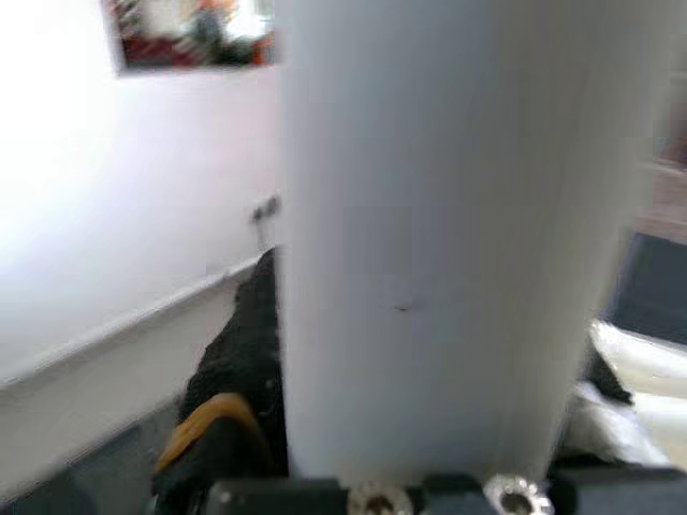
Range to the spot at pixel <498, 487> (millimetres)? Approximately 58 millimeters.
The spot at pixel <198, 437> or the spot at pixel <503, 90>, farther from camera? The spot at pixel <198, 437>.
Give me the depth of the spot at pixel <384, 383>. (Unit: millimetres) Approximately 66 millimeters.
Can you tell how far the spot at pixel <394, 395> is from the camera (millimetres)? Approximately 67 millimeters.
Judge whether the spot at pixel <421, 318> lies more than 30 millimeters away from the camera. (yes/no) Yes.
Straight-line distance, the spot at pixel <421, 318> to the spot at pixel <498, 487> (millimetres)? Approximately 25 millimeters.
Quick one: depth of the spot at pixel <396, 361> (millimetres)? Approximately 64 millimeters.
